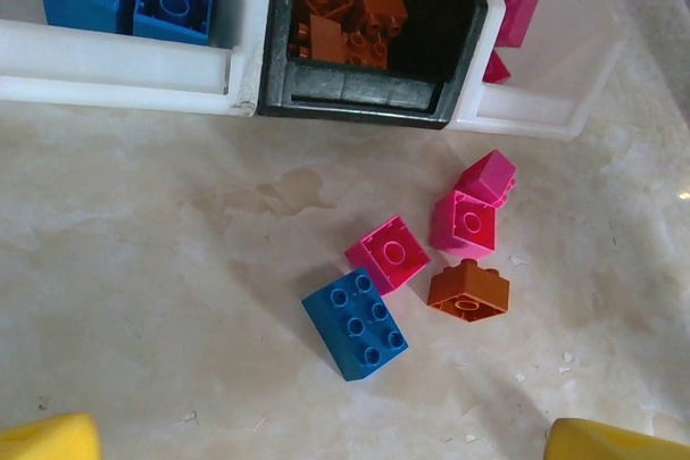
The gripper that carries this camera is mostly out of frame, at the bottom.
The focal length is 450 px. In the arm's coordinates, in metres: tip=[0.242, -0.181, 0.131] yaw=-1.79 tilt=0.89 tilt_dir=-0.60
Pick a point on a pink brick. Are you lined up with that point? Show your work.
Pink brick: at (487, 181)
Spot straight below the gripper: (207, 437)
Error right in the picture ≈ 0.145 m
Error up in the picture ≈ 0.147 m
Picture right, in the arm's axes = (cos(yaw), sin(yaw)) = (cos(-1.79), sin(-1.79)) = (-0.217, -0.976)
Picture up, in the arm's axes = (-sin(yaw), cos(yaw)) = (0.976, -0.217)
Move = error right × picture right + error up × picture up = 0.145 × (-0.217, -0.976) + 0.147 × (0.976, -0.217) = (0.112, -0.173) m
New position = tip + move = (0.242, -0.181) + (0.112, -0.173) = (0.354, -0.354) m
Length of the move = √(0.112² + (-0.173)²) = 0.206 m
Lined up (within 0.02 m)? 0.206 ≥ 0.02, so no
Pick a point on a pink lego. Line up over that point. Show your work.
Pink lego: at (390, 254)
Spot straight below the gripper: (207, 437)
Error right in the picture ≈ 0.083 m
Error up in the picture ≈ 0.093 m
Picture right, in the arm's axes = (cos(yaw), sin(yaw)) = (cos(-1.79), sin(-1.79)) = (-0.217, -0.976)
Picture up, in the arm's axes = (-sin(yaw), cos(yaw)) = (0.976, -0.217)
Move = error right × picture right + error up × picture up = 0.083 × (-0.217, -0.976) + 0.093 × (0.976, -0.217) = (0.073, -0.101) m
New position = tip + move = (0.242, -0.181) + (0.073, -0.101) = (0.315, -0.282) m
Length of the move = √(0.073² + (-0.101)²) = 0.125 m
Already lined up (within 0.02 m)? 0.125 ≥ 0.02, so no
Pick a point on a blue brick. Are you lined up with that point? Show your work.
Blue brick: at (355, 324)
Spot straight below the gripper: (207, 437)
Error right in the picture ≈ 0.062 m
Error up in the picture ≈ 0.053 m
Picture right, in the arm's axes = (cos(yaw), sin(yaw)) = (cos(-1.79), sin(-1.79)) = (-0.217, -0.976)
Picture up, in the arm's axes = (-sin(yaw), cos(yaw)) = (0.976, -0.217)
Move = error right × picture right + error up × picture up = 0.062 × (-0.217, -0.976) + 0.053 × (0.976, -0.217) = (0.038, -0.072) m
New position = tip + move = (0.242, -0.181) + (0.038, -0.072) = (0.280, -0.253) m
Length of the move = √(0.038² + (-0.072)²) = 0.081 m
Lined up (within 0.02 m)? 0.081 ≥ 0.02, so no
